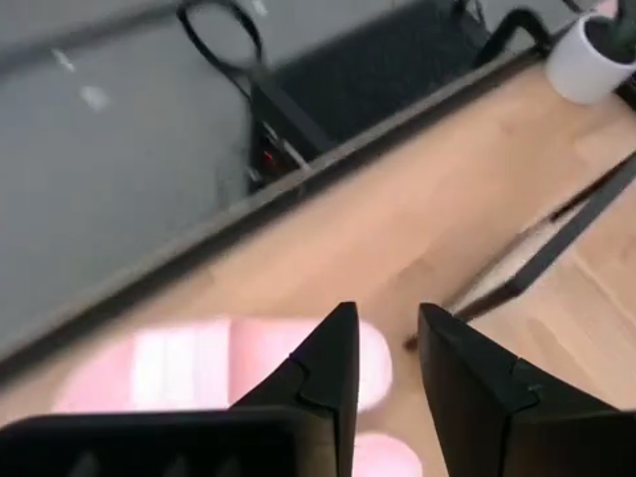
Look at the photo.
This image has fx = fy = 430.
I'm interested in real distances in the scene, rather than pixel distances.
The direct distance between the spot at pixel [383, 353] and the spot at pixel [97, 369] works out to 219 mm.
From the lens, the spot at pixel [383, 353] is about 356 mm away.
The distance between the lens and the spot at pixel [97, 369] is 325 mm.
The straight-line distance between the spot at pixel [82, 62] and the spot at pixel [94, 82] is 87 mm.
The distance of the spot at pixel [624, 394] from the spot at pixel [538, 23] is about 483 mm.
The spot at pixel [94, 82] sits 1417 mm from the camera.
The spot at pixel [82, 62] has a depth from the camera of 1436 mm.
